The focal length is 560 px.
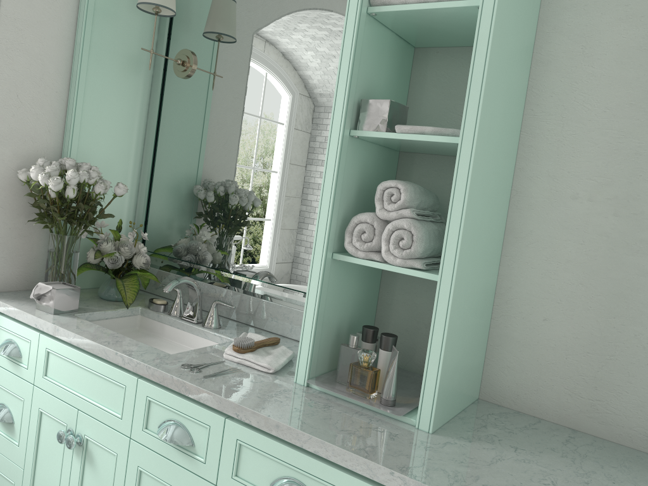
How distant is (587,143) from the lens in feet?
6.01

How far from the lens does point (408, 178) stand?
7.12 ft

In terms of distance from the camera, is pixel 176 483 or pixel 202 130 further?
pixel 202 130

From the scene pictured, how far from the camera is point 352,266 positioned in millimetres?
2015

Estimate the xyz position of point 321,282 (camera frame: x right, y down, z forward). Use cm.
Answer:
(-1, 21, 185)

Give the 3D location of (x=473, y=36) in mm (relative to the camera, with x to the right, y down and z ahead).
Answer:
(516, -631, 1933)

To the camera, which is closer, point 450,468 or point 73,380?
point 450,468

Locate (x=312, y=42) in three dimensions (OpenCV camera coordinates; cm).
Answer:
(-5, -77, 244)

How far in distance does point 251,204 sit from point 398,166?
752 mm

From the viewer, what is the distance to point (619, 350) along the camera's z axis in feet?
5.78

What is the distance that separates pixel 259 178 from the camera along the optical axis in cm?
257

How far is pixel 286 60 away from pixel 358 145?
79cm

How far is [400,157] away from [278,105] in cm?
66

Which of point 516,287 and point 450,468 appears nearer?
point 450,468

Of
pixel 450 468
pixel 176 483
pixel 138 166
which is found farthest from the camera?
pixel 138 166

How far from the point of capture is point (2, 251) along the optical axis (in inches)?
98.9

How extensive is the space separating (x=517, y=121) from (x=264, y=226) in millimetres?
1188

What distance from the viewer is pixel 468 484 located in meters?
1.36

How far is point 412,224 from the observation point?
1734 mm

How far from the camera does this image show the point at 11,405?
233 cm

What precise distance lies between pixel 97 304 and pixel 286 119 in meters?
1.20

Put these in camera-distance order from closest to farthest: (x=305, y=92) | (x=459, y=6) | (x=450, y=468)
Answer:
1. (x=450, y=468)
2. (x=459, y=6)
3. (x=305, y=92)

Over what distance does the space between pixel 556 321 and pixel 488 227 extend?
0.40m
